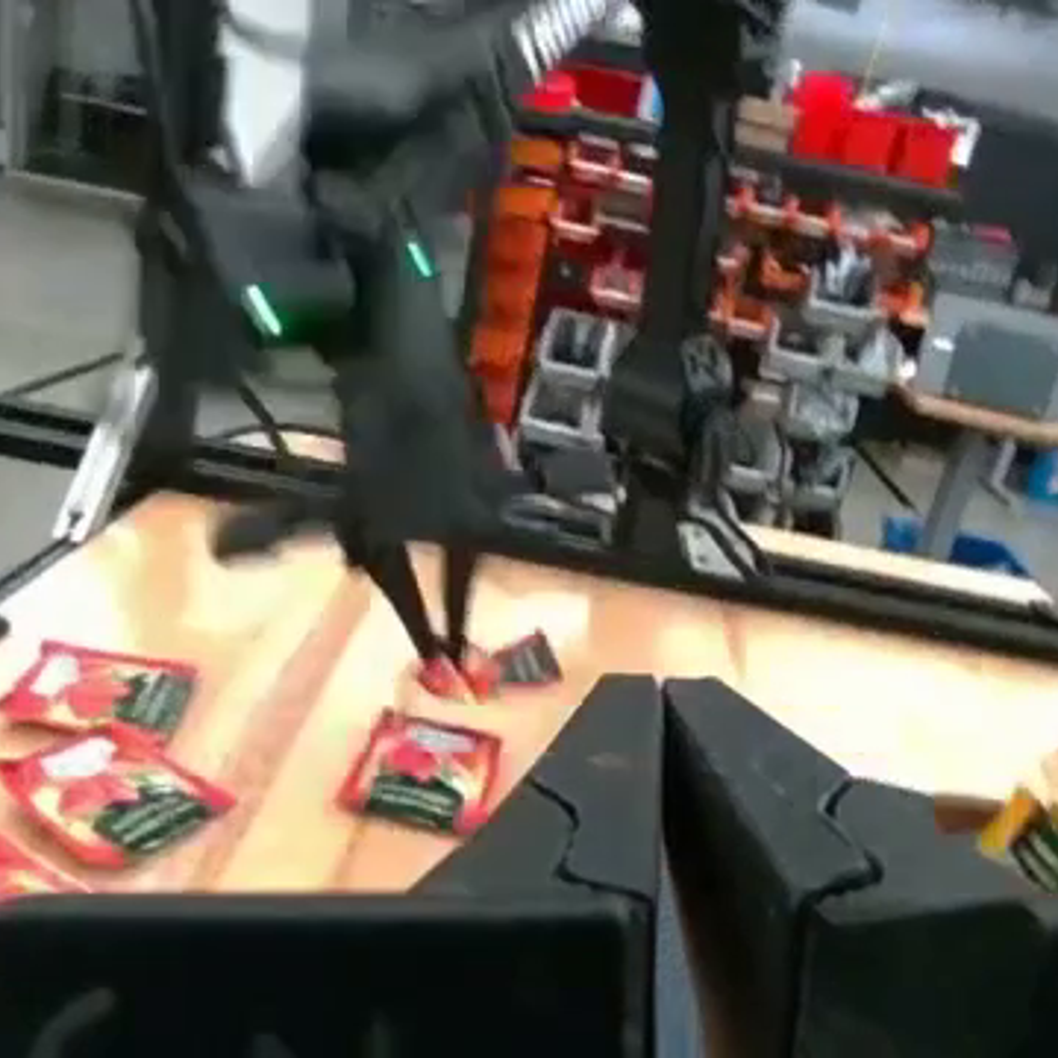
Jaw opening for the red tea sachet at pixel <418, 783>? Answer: 2.4 inches
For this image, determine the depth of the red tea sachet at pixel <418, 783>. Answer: 17.1 inches
